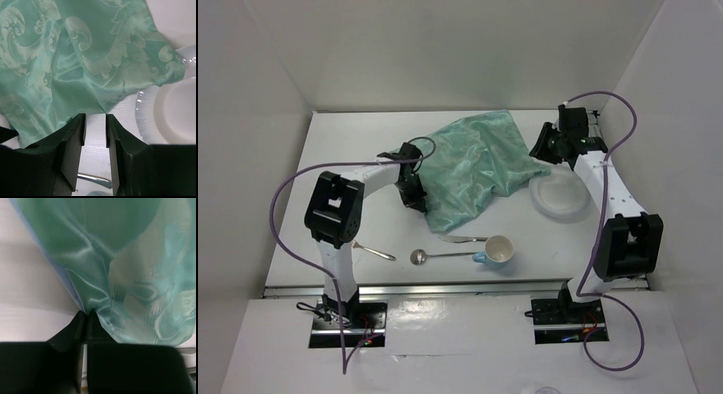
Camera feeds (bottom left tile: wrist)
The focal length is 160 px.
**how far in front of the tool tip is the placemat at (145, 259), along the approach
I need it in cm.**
1.6 centimetres

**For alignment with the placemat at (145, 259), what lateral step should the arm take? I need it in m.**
right 0.046 metres

